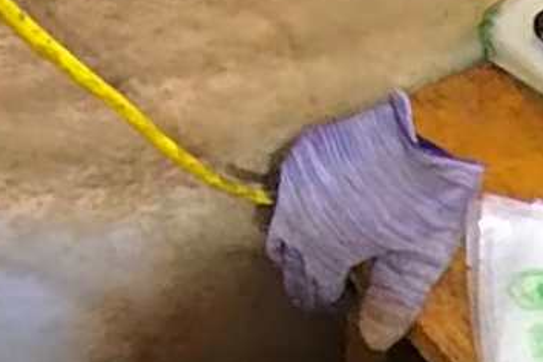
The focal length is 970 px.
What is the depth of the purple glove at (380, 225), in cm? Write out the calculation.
Edge pixels: (410, 100), (292, 302)
Physical size ≈ 12.5 cm
Size in pixels = √((410 − 292)² + (302 − 100)²) = 234 px
Distance = focal length × physical size / size in pixels = 970 × 12.5 / 234 = 51.8 cm
